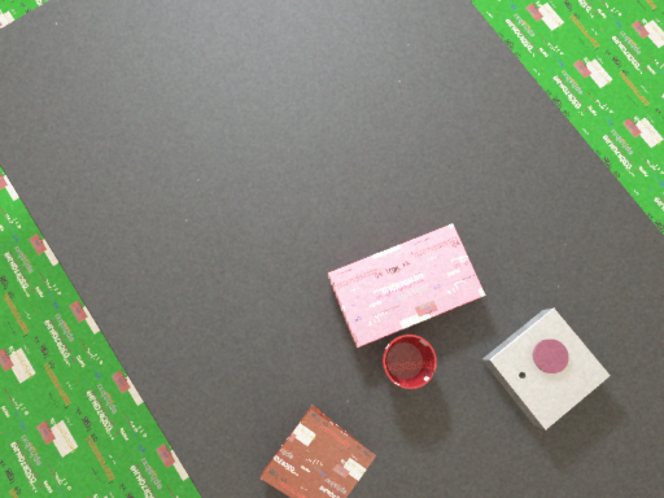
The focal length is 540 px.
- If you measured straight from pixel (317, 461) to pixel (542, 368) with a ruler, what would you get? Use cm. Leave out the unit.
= 29.3
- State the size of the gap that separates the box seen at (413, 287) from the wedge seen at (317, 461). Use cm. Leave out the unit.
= 9.1
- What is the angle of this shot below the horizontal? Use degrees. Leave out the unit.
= 79
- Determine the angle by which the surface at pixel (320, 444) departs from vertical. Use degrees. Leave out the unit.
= 63
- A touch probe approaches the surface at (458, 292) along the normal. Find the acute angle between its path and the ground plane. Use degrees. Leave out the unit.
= 90
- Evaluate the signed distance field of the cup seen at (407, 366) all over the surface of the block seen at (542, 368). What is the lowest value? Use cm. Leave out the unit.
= 6.8
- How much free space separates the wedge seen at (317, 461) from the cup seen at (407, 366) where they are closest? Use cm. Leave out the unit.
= 8.5
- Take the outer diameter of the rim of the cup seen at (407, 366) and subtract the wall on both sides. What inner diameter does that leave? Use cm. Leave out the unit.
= 5.9
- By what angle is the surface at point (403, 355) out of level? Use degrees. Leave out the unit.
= 0
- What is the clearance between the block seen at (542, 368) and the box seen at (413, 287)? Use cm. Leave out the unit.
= 6.4
